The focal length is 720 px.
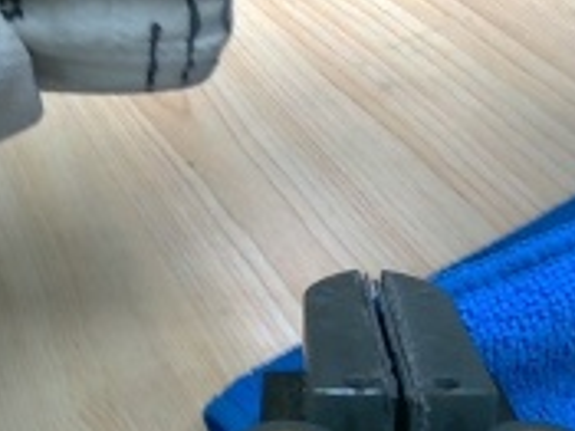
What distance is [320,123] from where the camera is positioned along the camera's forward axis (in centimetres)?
26.5

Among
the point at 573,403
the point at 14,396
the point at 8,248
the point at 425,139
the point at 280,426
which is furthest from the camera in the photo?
the point at 425,139

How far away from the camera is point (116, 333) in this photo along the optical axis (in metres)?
0.206

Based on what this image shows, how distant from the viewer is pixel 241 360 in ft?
0.646

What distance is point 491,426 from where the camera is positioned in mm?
75

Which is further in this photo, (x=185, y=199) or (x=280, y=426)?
(x=185, y=199)

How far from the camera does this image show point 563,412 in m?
0.146

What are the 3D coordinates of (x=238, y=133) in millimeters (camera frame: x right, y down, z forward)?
(-18, -29, 264)

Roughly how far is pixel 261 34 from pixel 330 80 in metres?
0.044

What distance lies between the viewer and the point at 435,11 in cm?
31.1

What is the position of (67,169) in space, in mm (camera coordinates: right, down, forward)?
(-77, -16, 257)

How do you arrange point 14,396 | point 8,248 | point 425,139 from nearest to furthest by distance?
point 14,396 < point 8,248 < point 425,139

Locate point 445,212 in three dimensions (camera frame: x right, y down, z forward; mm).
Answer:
(51, -1, 231)

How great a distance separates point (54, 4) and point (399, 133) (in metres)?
0.136

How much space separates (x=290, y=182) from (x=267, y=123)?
0.032 metres

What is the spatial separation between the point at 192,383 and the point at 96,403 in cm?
2.6

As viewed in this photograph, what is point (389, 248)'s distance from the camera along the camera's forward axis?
0.221m

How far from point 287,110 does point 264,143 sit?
0.064 ft

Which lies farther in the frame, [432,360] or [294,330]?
[294,330]

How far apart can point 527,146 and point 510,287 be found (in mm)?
117

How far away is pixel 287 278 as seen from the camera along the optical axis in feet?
0.708

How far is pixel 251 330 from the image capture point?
20.3cm

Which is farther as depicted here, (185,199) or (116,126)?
(116,126)
